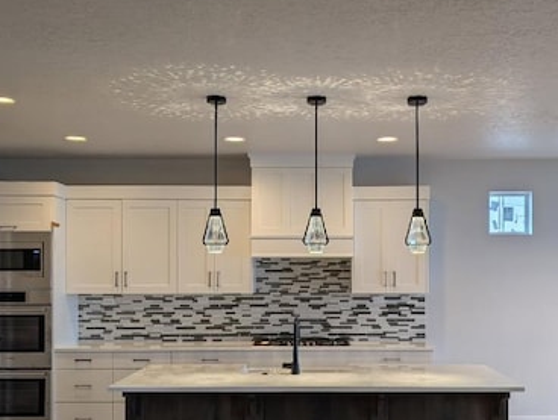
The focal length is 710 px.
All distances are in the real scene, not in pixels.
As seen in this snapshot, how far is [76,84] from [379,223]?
3.17 meters

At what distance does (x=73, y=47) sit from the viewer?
3593 millimetres

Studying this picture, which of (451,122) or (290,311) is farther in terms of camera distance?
(290,311)

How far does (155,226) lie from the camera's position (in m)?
6.67

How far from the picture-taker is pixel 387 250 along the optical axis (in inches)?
255

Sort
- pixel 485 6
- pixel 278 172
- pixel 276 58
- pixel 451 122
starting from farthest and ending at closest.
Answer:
pixel 278 172 → pixel 451 122 → pixel 276 58 → pixel 485 6

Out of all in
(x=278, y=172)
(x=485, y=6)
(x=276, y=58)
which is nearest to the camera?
(x=485, y=6)

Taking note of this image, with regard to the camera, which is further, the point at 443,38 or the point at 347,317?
the point at 347,317

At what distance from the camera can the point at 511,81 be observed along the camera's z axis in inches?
160

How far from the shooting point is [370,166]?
22.9ft

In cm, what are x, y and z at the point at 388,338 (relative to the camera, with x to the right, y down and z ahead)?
(106, 124, 676)

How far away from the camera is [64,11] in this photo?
3116 mm

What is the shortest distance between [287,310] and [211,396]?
256cm

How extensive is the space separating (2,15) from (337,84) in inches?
71.3

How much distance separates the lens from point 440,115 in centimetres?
497

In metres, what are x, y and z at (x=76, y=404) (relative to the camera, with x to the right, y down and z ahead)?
(-1.80, 1.73, 6.33)

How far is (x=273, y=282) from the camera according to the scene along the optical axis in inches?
271

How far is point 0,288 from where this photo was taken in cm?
638

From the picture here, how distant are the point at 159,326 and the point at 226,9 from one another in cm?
447

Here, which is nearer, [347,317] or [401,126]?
[401,126]

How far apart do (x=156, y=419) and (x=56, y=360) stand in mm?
2345

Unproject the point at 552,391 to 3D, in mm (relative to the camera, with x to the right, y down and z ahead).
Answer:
(2653, 1760, 6686)

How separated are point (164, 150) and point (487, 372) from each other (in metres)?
3.51
